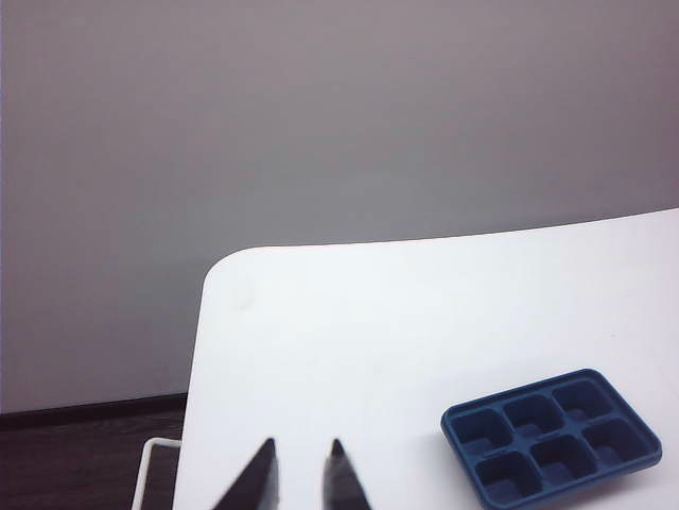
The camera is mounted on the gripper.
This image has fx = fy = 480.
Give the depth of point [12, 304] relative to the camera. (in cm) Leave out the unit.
89.9
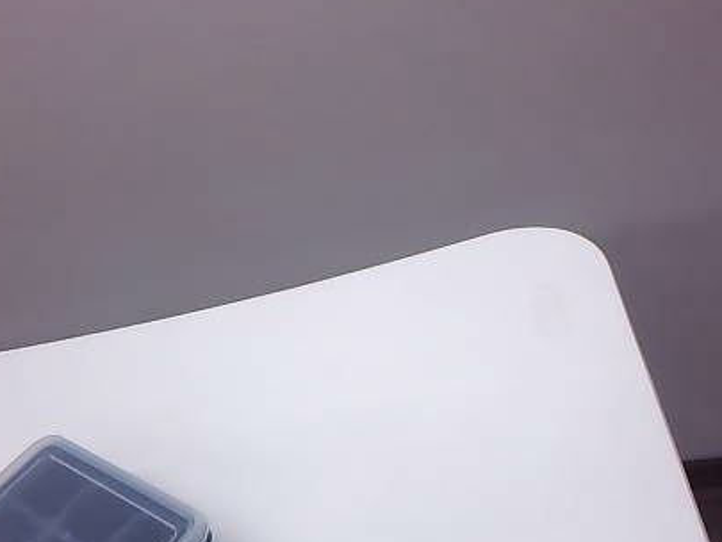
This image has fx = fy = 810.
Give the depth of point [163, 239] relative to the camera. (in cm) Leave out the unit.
86.2
